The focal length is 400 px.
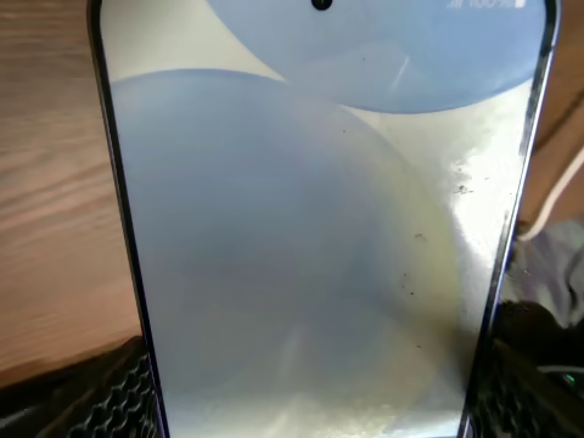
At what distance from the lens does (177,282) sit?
8.6 centimetres

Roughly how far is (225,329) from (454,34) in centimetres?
7.4

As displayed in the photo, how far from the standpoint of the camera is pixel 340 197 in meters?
0.078

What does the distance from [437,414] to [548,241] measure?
65.7 cm

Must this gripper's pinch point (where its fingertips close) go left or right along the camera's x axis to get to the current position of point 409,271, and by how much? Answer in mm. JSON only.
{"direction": "right", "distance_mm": 24}

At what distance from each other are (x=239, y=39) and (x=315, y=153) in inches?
0.95

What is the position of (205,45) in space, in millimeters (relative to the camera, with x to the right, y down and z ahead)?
(-15, -30, 69)

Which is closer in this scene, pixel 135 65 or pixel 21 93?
pixel 135 65

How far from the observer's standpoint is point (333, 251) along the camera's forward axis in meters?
0.082

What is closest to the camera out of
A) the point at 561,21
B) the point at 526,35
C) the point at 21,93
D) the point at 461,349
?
the point at 526,35

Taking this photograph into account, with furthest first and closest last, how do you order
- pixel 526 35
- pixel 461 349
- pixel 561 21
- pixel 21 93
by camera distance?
pixel 561 21, pixel 21 93, pixel 461 349, pixel 526 35

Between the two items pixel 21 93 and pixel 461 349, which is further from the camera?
pixel 21 93

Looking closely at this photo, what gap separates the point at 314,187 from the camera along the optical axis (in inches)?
3.05

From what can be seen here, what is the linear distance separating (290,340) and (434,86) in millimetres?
61

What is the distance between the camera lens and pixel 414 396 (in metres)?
0.095

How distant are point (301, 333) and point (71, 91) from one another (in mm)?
185

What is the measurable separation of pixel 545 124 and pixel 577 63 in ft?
0.211

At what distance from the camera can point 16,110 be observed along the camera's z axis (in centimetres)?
19.7

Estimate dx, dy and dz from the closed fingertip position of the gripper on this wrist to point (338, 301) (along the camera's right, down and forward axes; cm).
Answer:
(1.0, -1.6, -0.9)

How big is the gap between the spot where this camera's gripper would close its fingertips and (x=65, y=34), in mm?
185

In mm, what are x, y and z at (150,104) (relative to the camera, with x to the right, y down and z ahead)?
(-26, -21, 73)

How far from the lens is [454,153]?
0.075 metres

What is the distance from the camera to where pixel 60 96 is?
0.201 m

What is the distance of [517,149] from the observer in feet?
0.243

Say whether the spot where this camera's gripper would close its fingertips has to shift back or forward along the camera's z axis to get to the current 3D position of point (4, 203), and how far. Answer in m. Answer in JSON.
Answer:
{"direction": "forward", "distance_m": 0.130}

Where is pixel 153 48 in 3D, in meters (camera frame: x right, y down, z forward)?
(-0.024, -0.030, 0.069)

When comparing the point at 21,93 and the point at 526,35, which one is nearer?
the point at 526,35
